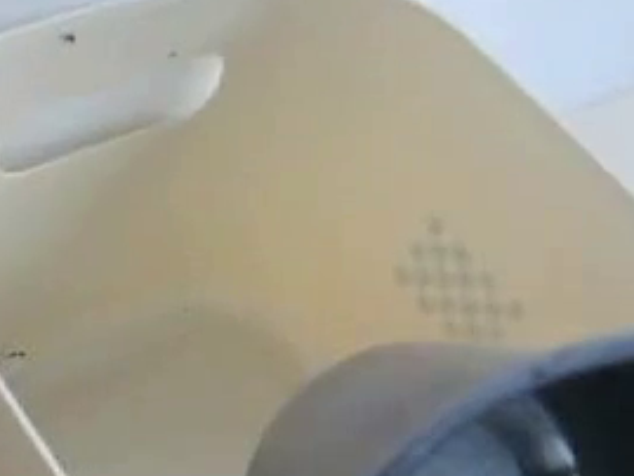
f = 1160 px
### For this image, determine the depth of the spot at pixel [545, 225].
34 cm from the camera.

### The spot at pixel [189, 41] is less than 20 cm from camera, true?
no

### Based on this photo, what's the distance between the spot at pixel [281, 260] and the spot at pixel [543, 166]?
I'd say 11 cm.

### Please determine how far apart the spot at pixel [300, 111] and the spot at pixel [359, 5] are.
My estimate is 4 cm.

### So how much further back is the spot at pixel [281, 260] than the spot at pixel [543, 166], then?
Depth difference is 8 cm.

